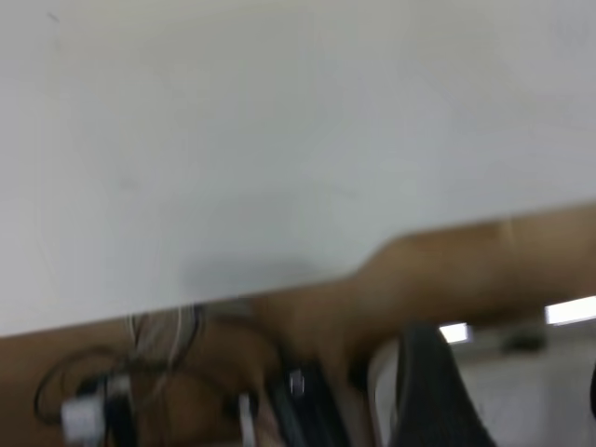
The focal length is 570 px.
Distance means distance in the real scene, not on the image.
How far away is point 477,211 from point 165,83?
262mm

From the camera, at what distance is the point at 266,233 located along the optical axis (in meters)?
0.444

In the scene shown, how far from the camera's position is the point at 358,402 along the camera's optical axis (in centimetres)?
44.6

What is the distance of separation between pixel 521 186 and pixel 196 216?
0.832 ft

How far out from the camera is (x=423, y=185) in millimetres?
446

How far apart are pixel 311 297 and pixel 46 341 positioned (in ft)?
0.682

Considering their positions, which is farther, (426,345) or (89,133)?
(89,133)

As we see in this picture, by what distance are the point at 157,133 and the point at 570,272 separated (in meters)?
0.337

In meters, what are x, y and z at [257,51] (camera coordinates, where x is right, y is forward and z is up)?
(-0.036, 0.444, 0.139)

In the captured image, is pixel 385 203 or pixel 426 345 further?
pixel 385 203

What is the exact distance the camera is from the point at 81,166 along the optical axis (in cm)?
44.3

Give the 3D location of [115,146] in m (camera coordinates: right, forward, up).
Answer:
(-0.145, 0.443, 0.065)

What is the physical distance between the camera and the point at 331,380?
0.444 metres

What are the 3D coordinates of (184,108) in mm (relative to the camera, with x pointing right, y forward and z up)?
(-93, 444, 95)

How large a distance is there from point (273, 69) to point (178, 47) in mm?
75

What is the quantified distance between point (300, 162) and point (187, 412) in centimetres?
21.3

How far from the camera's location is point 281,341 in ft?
1.459

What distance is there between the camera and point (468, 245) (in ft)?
1.464

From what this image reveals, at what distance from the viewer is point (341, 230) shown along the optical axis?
0.445 meters

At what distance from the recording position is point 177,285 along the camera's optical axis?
0.444 metres

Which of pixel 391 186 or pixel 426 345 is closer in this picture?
pixel 426 345
